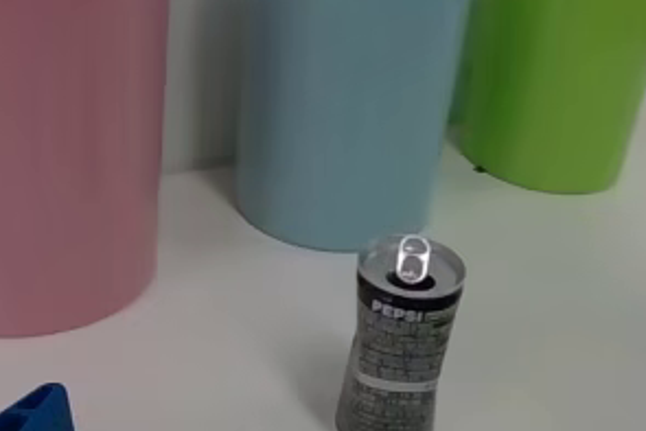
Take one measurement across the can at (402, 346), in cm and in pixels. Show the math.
True size ≈ 4.1 cm
Endpoints: (356, 339), (442, 353)
Apparent size = sqrt((442 - 356)^2 + (353 - 339)^2) = 87 px
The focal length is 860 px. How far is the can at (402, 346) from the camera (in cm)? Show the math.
Depth = focal length * true size / apparent size = 860 * 4.1 / 87 = 40.5 cm
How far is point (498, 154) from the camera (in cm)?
74.5
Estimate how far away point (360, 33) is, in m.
0.54
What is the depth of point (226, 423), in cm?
44.2
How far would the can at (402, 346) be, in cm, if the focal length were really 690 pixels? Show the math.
Depth = focal length * true size / apparent size = 690 * 4.1 / 87 = 32.5 cm
